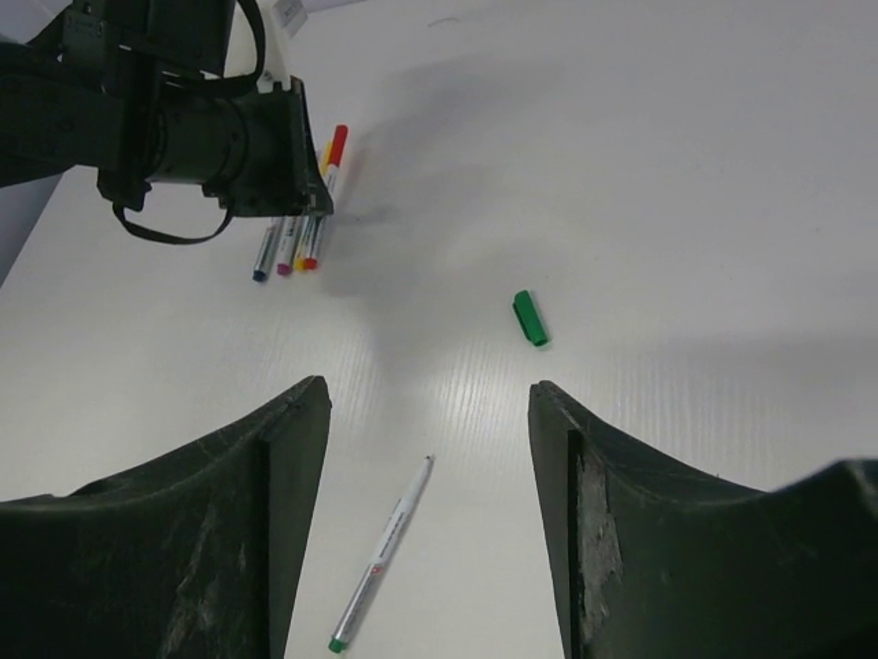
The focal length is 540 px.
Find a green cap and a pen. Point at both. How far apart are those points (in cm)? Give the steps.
Green cap: at (526, 309), depth ~ 38.2 cm
Pen: at (343, 634), depth ~ 32.8 cm
Offset in the image plane ~ 23.3 cm
Depth offset = 38.2 - 32.8 = 5.4 cm
Total distance = sqrt(offset in the image plane**2 + depth offset**2) = sqrt(23.3**2 + 5.4**2) = 23.9 cm
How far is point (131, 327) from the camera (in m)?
0.519
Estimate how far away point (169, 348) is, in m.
0.491
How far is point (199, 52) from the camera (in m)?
0.280
